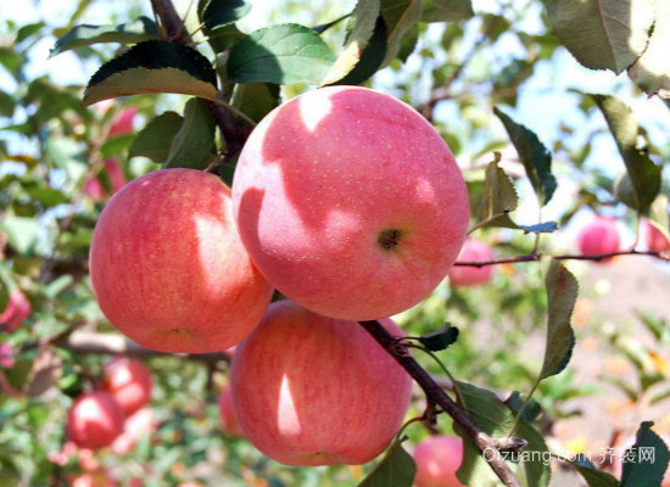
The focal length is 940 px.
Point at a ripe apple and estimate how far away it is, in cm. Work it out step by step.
Location: (350, 203)
Edge pixels: (262, 121), (435, 284)
Apparent size = sqrt((435 - 262)^2 + (284 - 121)^2) = 238 px
Physical size ≈ 8.4 cm
Depth = focal length * physical size / apparent size = 940 * 8.4 / 238 = 33.2 cm
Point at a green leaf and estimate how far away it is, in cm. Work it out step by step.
Location: (154, 73)
Edge pixels: (89, 80), (212, 68)
Apparent size = sqrt((212 - 89)^2 + (80 - 68)^2) = 124 px
Physical size ≈ 4.7 cm
Depth = focal length * physical size / apparent size = 940 * 4.7 / 124 = 35.6 cm
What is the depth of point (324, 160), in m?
0.33
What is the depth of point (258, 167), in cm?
33.9
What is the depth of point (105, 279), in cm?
36.2
